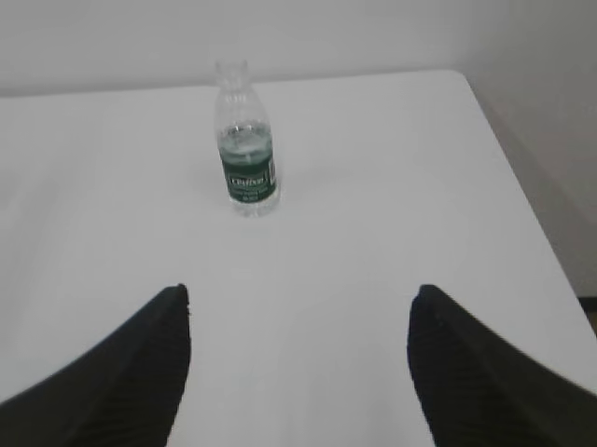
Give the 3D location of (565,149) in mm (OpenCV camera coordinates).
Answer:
(489, -106, 852)

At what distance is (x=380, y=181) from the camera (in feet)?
1.804

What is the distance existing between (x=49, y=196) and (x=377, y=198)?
1.287 feet

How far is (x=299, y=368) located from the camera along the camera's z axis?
1.263 feet

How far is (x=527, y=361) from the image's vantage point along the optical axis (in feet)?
0.269

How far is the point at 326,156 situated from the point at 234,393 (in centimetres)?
31.8

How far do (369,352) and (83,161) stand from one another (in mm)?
442

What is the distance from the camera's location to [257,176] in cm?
47.1

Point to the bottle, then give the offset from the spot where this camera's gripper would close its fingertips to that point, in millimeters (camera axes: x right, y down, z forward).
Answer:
(247, 140), offset (-51, -92, 332)

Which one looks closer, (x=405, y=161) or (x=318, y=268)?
(x=318, y=268)

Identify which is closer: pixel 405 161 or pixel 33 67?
pixel 405 161

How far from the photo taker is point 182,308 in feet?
0.363

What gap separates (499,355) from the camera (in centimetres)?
8.3

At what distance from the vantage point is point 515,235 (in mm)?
478

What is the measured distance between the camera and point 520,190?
525mm

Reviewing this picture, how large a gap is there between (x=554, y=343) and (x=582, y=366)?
2.6 centimetres

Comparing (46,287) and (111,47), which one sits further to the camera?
(111,47)

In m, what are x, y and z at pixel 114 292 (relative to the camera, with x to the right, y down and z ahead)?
(-0.182, 0.084, 0.450)
